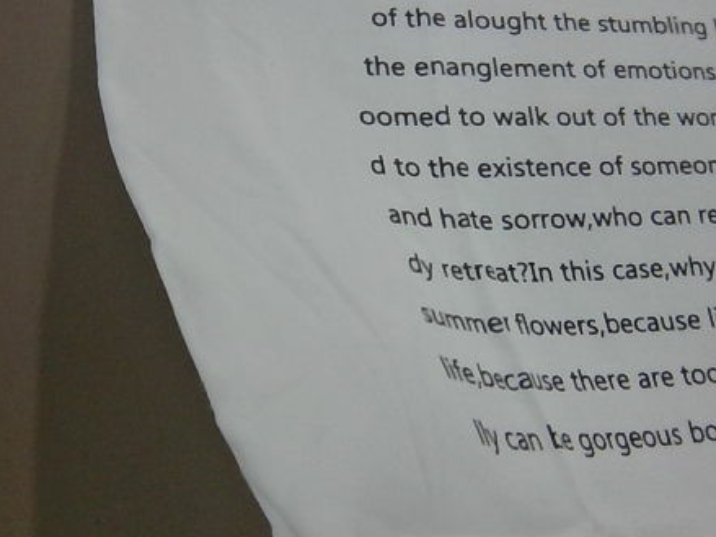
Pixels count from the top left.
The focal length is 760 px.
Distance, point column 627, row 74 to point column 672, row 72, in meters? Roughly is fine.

0.02 m.

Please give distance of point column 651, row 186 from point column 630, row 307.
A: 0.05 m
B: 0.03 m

A

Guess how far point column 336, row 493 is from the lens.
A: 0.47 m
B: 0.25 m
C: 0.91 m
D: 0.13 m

B

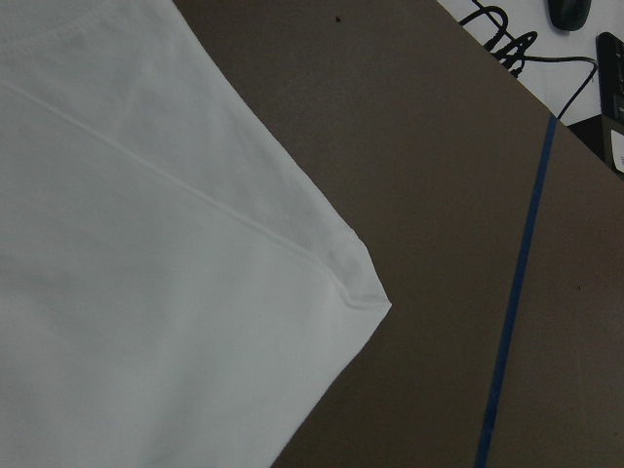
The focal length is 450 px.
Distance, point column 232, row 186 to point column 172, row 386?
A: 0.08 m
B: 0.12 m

B

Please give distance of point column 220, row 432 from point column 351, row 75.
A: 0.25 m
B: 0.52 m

A

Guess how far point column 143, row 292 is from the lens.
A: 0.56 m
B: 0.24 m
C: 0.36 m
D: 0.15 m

B

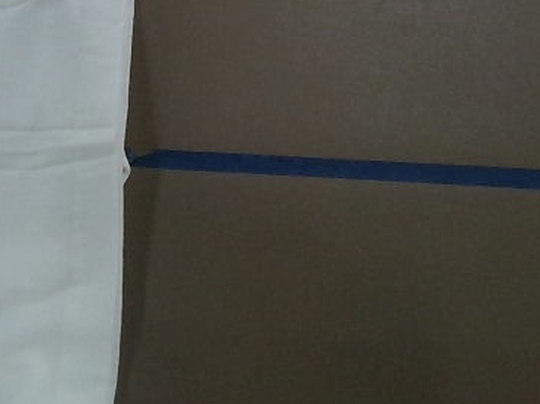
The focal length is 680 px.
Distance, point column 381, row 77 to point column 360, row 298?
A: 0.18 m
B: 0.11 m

B

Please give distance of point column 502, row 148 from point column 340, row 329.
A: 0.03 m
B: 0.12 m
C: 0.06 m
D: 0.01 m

B

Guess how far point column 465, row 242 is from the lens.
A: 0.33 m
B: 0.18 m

A

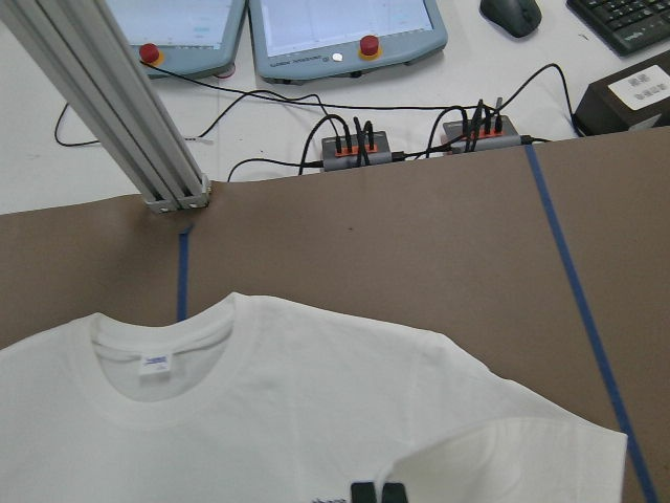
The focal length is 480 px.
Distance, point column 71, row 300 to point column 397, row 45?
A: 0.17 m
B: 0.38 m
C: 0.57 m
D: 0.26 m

C

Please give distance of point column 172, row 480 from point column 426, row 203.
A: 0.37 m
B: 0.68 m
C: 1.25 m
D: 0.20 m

A

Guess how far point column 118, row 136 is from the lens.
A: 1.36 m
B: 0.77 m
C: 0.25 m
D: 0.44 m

D

